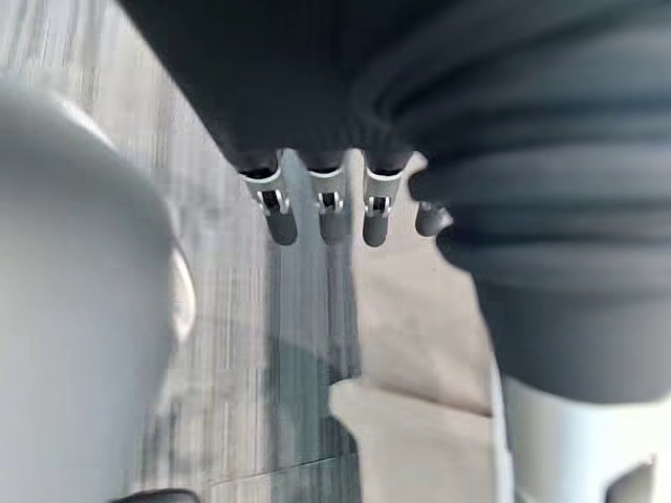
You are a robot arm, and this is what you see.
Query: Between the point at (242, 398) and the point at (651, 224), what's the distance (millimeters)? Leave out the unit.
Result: 642
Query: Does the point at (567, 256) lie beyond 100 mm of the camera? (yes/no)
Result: No
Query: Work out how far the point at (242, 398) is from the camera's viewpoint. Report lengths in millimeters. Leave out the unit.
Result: 587
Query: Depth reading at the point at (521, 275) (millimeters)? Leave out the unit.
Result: 61
